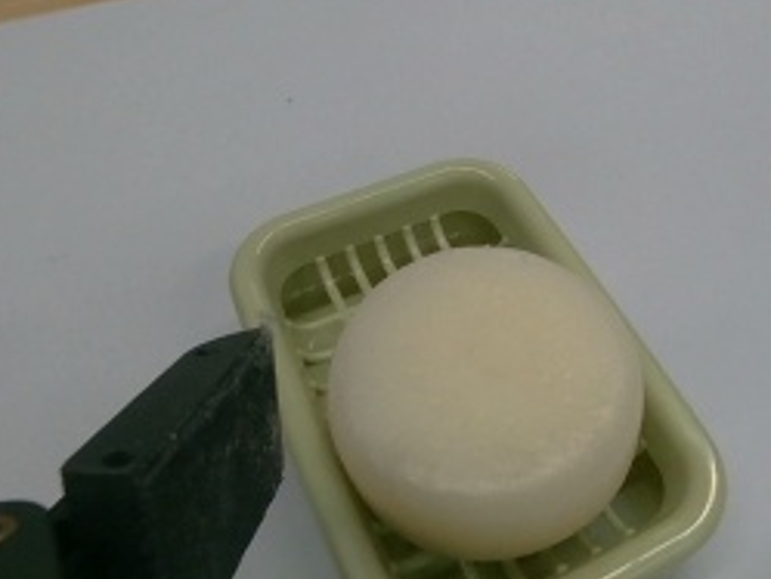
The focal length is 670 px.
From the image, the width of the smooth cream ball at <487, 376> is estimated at 6.5 centimeters.
